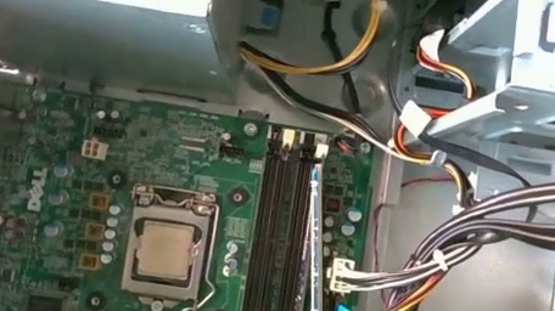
Operator: Which way should the processor socket slide to reach the nearer side edge of the photo, right or left? Return JSON.
Robot: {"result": "left"}
Operator: To blur out the processor socket for privacy, which half of the image should I blur, left or right? Return JSON.
Robot: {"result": "left"}
